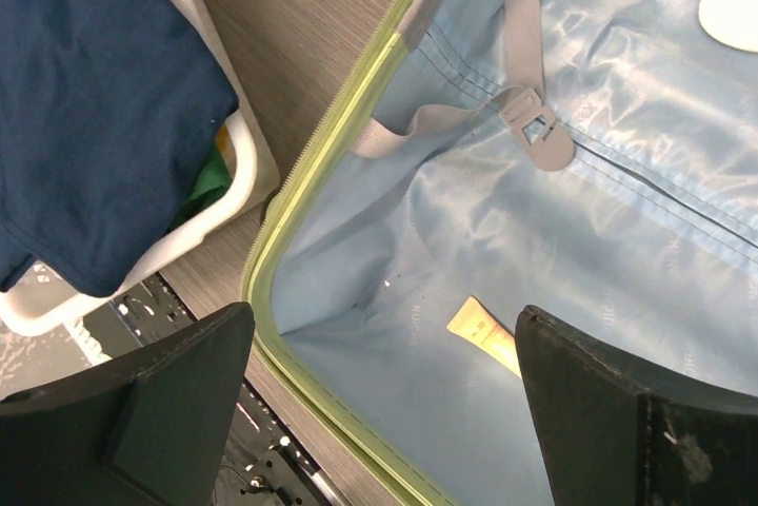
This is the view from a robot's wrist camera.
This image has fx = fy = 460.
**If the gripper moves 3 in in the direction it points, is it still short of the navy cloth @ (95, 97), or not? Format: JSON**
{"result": true}

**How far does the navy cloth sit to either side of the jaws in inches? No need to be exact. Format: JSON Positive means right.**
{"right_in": -7}

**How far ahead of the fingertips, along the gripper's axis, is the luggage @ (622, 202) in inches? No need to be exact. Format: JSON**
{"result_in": 6}

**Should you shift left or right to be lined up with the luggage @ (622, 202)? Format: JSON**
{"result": "right"}

